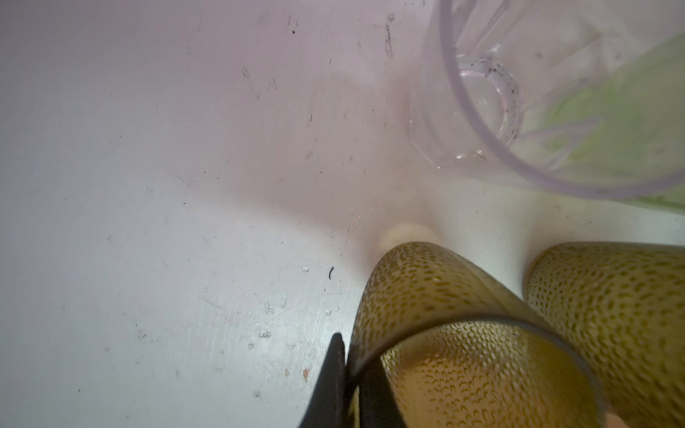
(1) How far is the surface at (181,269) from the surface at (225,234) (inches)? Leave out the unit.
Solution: 1.4
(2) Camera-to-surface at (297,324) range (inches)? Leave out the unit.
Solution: 6.4
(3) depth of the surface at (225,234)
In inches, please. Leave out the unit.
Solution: 6.2
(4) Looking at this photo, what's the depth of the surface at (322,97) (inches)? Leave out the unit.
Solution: 5.8
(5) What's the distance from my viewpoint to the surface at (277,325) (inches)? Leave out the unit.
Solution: 6.4
